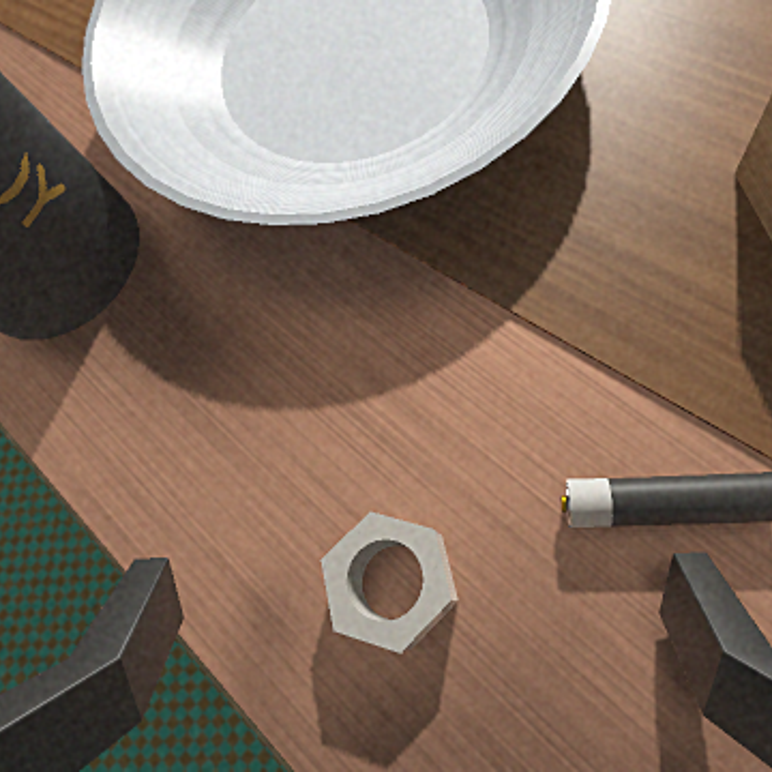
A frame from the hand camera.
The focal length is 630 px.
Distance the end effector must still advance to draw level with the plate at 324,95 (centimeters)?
11.7
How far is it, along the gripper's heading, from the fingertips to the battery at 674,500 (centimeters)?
1.1
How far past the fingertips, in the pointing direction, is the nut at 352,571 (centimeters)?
0.9
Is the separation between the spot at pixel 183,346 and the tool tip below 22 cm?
yes
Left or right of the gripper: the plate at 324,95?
left
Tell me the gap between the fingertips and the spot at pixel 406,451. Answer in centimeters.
3.7
